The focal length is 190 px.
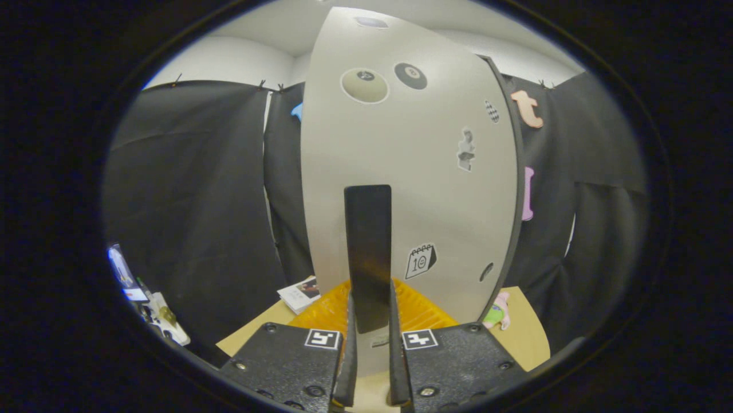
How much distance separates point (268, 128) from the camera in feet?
2.652

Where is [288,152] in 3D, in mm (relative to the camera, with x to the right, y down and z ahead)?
(-414, -351, 831)

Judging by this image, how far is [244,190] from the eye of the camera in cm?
75.3

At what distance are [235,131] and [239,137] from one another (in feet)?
0.152

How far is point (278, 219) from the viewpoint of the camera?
0.906 m

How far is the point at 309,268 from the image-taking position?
0.932 m

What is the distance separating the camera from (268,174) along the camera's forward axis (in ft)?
2.780

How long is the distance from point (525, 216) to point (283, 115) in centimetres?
131.4

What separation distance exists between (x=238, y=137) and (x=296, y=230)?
628mm

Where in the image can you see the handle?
(367, 252)

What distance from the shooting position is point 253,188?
79.4 centimetres

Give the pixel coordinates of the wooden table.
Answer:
[524,327]

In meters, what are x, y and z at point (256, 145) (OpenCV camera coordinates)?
(-0.588, -0.403, 0.773)

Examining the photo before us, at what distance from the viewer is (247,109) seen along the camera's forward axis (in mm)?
661

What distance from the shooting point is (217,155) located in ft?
1.944

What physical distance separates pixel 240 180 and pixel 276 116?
445mm
